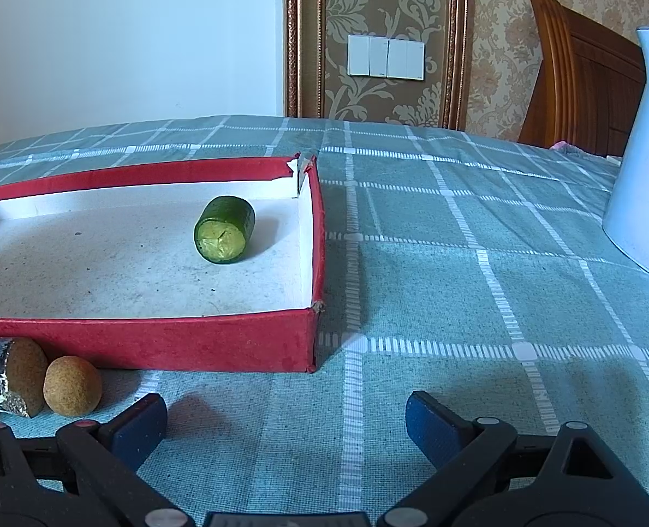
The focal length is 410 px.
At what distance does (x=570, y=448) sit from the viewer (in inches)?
2.82

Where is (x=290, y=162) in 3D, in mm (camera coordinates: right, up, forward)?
(-26, 79, 311)

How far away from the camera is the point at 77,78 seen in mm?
718

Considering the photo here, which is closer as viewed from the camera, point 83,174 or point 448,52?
point 83,174

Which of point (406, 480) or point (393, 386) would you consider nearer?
point (406, 480)

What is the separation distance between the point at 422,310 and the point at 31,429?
201mm

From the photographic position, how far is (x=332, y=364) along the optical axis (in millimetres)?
178

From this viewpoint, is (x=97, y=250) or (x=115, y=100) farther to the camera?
(x=115, y=100)

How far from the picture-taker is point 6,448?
0.060m

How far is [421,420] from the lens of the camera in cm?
12.2

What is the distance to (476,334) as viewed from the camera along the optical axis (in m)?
0.201

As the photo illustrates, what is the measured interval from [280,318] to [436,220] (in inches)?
8.08

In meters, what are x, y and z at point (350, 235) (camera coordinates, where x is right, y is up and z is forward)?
(0.018, 0.020, 0.282)

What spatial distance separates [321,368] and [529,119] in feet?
3.414

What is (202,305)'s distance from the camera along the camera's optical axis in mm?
208

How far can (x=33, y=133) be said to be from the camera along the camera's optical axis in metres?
0.743

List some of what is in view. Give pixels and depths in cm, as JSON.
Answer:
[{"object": "round brown fruit", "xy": [72, 385], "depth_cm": 13.2}]

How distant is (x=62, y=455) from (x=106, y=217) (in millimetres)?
260
